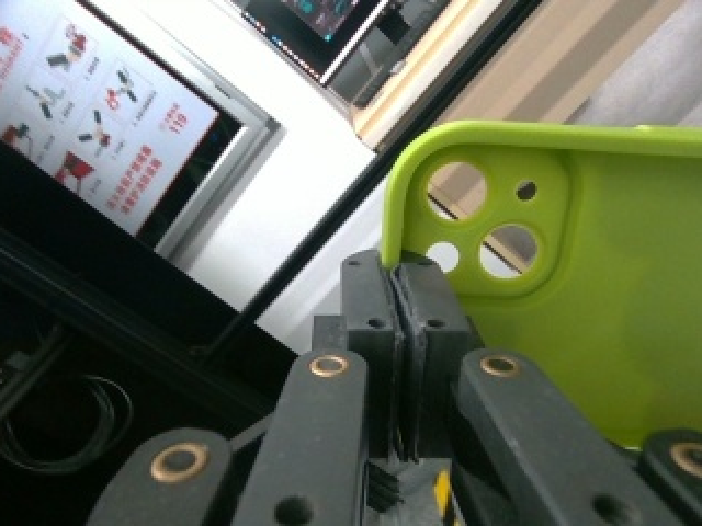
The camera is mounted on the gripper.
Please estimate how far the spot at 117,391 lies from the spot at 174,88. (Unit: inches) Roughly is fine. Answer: That's roughly 30 inches.
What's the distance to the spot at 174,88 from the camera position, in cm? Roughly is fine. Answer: Somewhere near 120 centimetres.
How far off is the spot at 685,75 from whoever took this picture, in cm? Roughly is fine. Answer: Roughly 155 centimetres.
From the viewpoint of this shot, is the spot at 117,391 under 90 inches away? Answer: yes
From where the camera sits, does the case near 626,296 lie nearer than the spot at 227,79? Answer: yes
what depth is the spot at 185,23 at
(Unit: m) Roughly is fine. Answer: The spot at 185,23 sits about 1.15 metres away.
